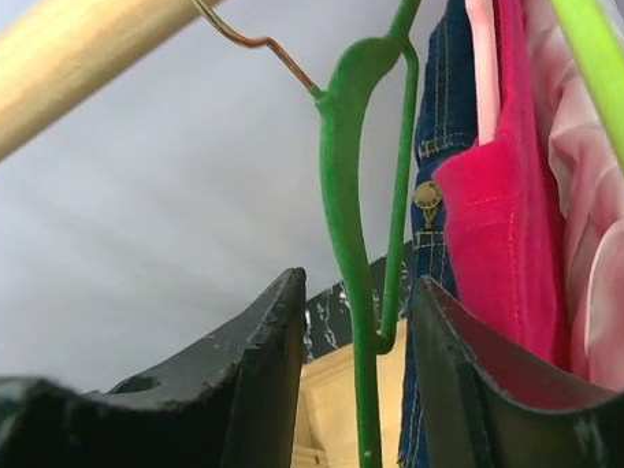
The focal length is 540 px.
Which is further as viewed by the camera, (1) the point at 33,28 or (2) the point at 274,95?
(2) the point at 274,95

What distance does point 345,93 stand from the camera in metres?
0.201

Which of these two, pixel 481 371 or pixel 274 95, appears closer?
pixel 481 371

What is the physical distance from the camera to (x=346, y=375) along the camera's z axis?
694mm

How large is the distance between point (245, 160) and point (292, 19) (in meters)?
0.159

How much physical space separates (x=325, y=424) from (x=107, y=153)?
1.364ft

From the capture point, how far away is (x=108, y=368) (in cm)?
80.3

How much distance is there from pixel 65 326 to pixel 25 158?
11.09 inches

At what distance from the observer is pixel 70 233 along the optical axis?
1.874 feet

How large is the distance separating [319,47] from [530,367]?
43.1 cm

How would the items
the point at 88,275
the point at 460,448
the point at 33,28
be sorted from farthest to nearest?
the point at 88,275
the point at 33,28
the point at 460,448

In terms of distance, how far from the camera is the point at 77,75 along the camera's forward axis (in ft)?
0.506

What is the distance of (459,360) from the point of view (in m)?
0.084

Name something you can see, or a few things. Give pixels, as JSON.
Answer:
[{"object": "green hanger", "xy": [342, 117]}]

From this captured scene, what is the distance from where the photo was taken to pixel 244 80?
47.7cm

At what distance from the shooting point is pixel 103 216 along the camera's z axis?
565 mm

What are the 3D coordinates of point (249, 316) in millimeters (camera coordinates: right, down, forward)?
(-12, 17, 111)

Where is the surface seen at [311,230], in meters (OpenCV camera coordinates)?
(0.000, -0.005, 0.669)
